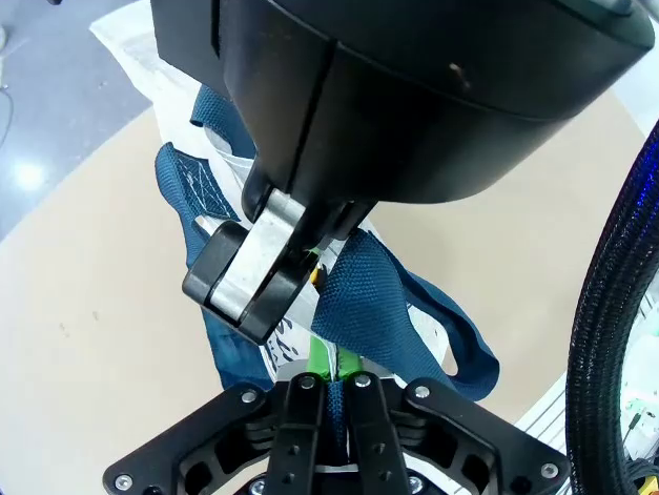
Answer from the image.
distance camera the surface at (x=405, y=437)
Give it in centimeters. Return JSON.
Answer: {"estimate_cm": 10.2}
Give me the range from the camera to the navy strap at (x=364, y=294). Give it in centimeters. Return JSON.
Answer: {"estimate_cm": 12.2}
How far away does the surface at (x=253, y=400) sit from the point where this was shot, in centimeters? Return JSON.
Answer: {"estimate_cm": 10.0}
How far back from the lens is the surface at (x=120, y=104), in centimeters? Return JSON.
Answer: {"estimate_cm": 140.6}
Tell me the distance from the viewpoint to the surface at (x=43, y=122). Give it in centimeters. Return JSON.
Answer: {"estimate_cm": 138.9}
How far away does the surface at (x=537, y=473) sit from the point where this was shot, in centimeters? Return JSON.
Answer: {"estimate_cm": 6.8}
